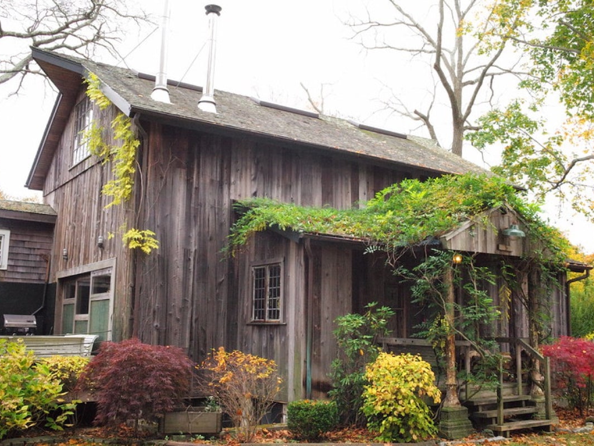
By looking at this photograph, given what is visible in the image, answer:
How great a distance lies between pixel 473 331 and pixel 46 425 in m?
6.47

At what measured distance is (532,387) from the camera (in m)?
10.1

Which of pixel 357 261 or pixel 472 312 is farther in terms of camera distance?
pixel 357 261

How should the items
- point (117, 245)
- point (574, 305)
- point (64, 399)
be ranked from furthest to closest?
point (574, 305), point (117, 245), point (64, 399)

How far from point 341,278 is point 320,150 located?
3.58 m

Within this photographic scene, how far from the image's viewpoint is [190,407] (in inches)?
344

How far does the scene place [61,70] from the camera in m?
13.5

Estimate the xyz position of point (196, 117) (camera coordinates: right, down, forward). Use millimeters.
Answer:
(-1861, -1950, 10833)

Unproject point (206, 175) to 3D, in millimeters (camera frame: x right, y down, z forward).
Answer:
(-1756, -928, 11418)

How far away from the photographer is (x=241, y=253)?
11.3 meters

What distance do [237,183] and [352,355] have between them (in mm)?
4352

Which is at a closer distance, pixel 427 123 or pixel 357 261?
pixel 357 261

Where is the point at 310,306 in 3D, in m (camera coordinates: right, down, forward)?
(0.24, 1.42, 9.86)

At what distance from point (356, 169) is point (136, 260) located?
18.6 feet

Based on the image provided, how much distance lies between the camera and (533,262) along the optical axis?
1000 centimetres

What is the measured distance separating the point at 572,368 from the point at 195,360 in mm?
6903

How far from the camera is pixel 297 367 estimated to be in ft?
31.7

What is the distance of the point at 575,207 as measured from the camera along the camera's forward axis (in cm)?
1930

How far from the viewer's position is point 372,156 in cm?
1312

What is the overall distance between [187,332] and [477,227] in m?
5.40

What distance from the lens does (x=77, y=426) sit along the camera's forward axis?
30.4 feet

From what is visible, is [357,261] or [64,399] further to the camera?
[357,261]

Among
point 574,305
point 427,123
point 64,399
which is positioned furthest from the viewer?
point 427,123
